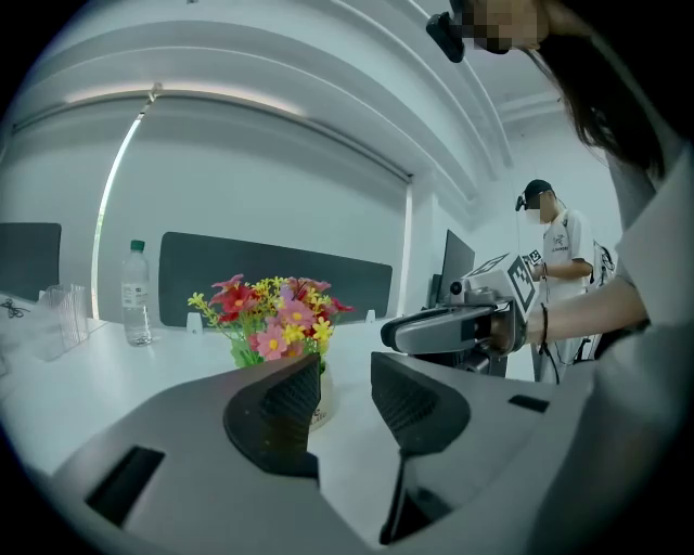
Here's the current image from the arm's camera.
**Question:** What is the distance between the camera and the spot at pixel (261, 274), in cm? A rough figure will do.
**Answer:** 41 cm.

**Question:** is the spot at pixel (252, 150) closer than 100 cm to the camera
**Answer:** Yes.

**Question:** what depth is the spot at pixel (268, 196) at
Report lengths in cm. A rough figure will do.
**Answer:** 62 cm.

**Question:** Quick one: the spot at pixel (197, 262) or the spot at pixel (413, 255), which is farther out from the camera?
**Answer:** The spot at pixel (413, 255).

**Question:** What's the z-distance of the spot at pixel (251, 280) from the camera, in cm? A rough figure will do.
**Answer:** 39 cm.

